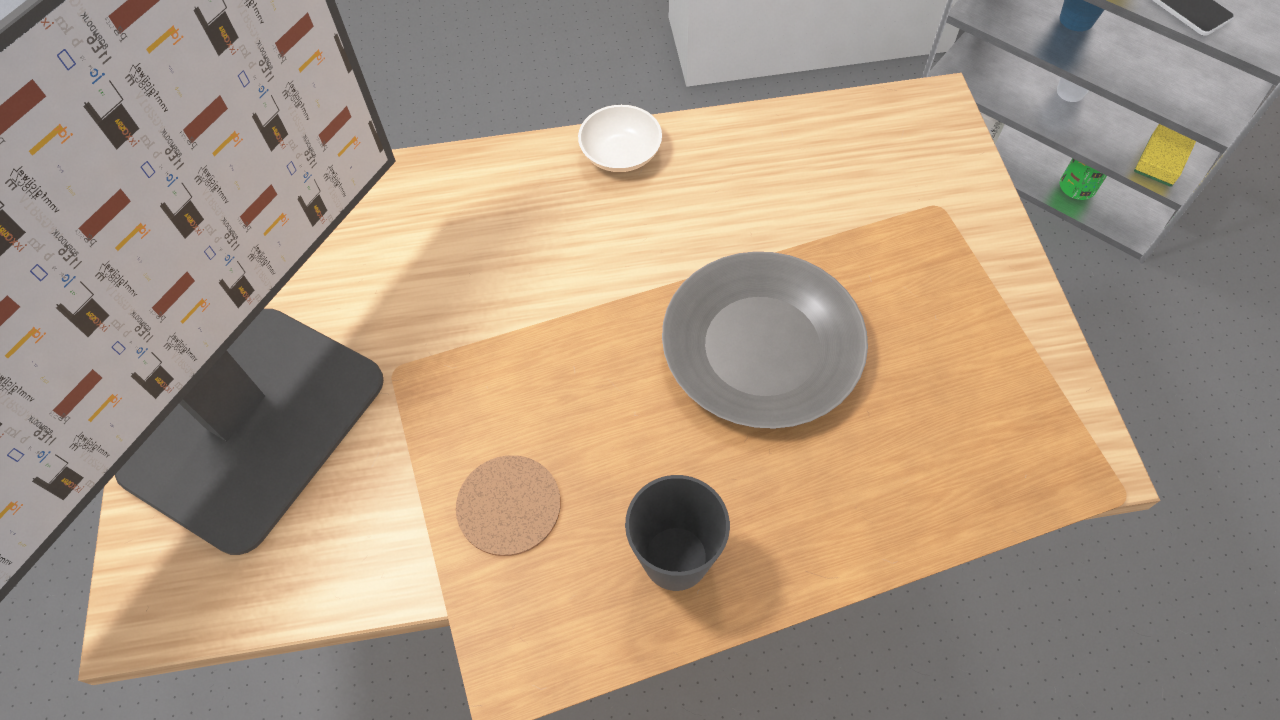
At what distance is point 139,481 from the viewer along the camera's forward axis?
83.7cm

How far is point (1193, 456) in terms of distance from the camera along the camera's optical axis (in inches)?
65.60

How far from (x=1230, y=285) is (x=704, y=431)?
1523 millimetres

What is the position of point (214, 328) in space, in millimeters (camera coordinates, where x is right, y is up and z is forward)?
(-356, 26, 758)

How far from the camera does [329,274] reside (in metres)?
0.957

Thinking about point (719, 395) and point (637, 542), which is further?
point (719, 395)

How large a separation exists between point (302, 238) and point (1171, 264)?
1759mm

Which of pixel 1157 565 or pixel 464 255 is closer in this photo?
pixel 464 255

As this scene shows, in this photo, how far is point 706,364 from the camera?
34.88 inches

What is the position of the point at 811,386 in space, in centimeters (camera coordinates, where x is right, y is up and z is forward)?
(16.5, -2.5, 87.0)

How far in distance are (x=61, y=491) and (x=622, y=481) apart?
0.448 meters

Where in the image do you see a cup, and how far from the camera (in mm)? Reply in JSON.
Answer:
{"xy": [677, 530], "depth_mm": 807}

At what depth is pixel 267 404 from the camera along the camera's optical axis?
0.873m

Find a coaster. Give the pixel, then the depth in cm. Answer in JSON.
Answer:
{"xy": [508, 505], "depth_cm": 82.2}

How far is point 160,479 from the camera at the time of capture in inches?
32.98

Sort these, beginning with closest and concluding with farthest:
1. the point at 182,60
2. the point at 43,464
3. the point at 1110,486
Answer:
1. the point at 182,60
2. the point at 43,464
3. the point at 1110,486

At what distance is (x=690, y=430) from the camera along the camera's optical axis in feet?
2.816

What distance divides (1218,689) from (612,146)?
4.326 feet

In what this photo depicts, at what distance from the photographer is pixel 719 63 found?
2.092 metres
